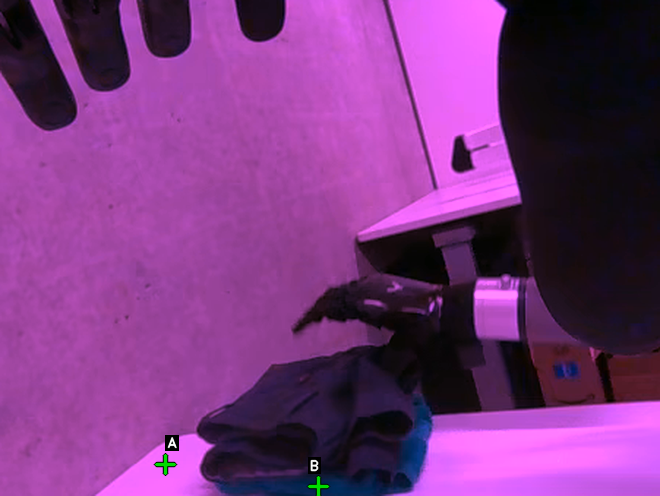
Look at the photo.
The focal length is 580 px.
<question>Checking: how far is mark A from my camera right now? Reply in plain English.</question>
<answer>The estimated depth of mark A from the camera is 0.801 m.</answer>
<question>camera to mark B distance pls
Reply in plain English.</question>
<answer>The depth of mark B is 0.574 m.</answer>
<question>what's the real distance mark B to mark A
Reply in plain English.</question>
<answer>Between mark B and mark A, the distance is 0.328 m.</answer>
